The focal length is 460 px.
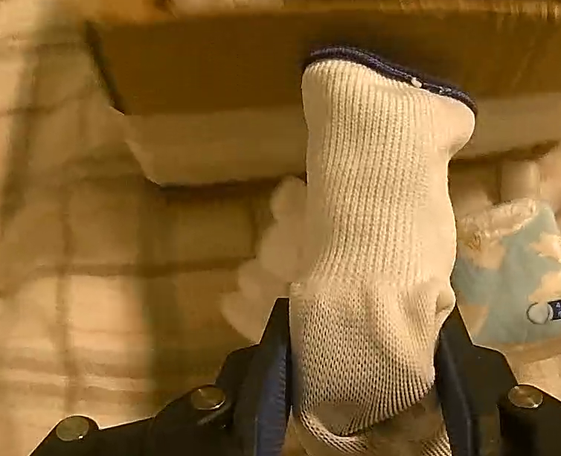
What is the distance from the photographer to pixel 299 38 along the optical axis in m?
0.126

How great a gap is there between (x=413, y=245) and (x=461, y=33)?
73 millimetres

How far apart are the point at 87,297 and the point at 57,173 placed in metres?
0.070

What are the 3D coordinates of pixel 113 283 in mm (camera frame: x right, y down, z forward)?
(-74, 25, 192)

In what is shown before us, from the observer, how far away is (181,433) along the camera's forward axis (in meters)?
0.074

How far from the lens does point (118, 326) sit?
7.23 inches

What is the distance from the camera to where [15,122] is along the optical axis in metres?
0.229

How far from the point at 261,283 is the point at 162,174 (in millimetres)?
61

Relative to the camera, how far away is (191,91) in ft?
0.465

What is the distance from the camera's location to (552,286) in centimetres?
15.3

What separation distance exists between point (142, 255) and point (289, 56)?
11.1cm

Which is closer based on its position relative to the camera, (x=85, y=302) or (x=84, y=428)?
(x=84, y=428)

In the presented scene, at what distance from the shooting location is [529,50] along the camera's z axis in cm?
13.6

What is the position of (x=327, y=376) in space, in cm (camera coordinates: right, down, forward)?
(1.0, 3.4, 10.0)

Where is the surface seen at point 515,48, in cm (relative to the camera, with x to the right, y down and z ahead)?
(8.0, -6.3, 13.5)

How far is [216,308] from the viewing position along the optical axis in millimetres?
190

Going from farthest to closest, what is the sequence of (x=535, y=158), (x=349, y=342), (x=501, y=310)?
(x=535, y=158) → (x=501, y=310) → (x=349, y=342)

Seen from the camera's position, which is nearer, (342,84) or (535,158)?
(342,84)

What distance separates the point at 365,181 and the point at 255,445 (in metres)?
0.069

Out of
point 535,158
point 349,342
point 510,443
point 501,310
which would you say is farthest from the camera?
point 535,158

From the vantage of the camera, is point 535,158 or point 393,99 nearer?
point 393,99

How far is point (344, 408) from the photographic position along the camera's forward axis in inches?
3.90

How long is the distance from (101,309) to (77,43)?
0.164 metres
